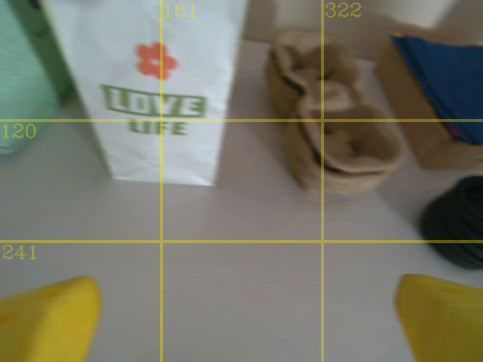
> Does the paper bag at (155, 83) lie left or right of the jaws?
left
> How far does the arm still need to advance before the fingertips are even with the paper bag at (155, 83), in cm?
about 14.3 cm
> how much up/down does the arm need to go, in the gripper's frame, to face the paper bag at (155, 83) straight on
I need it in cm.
up by 4.4 cm
